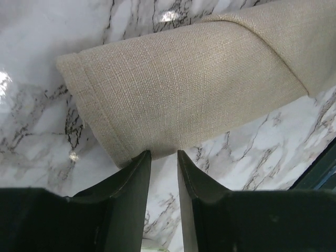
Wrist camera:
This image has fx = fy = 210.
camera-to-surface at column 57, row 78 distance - 109 mm
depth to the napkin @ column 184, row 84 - 116 mm
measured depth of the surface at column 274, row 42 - 131 mm
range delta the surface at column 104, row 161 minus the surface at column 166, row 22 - 26 mm
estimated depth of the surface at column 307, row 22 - 140 mm
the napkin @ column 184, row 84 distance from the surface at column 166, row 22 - 39 mm
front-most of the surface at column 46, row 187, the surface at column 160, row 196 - the surface at column 46, row 187
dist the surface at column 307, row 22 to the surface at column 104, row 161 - 171 mm
